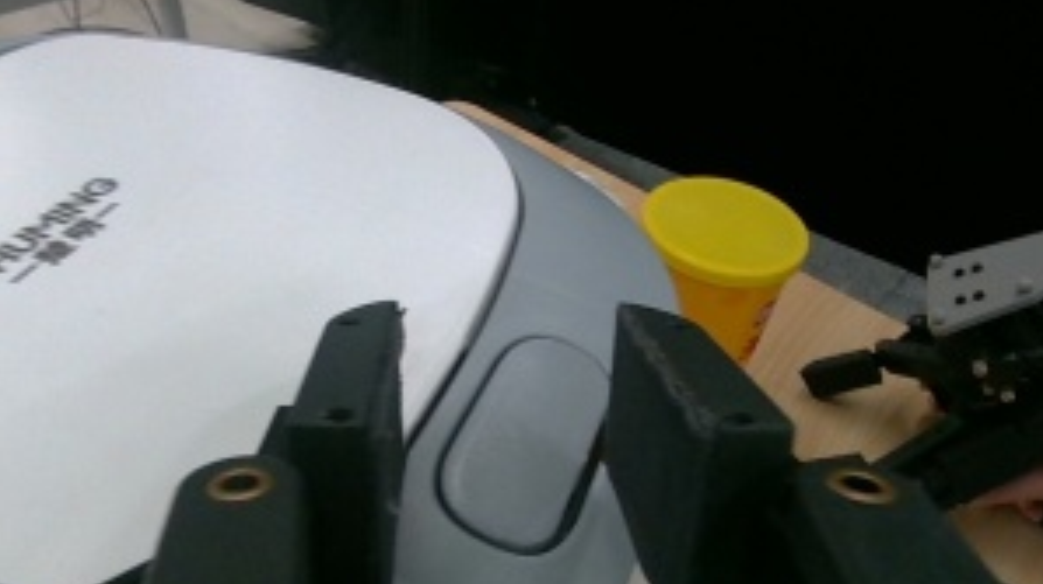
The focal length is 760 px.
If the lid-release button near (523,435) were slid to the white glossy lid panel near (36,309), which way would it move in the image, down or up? up
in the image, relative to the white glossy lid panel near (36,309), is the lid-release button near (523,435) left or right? right
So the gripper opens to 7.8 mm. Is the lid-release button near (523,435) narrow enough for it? no
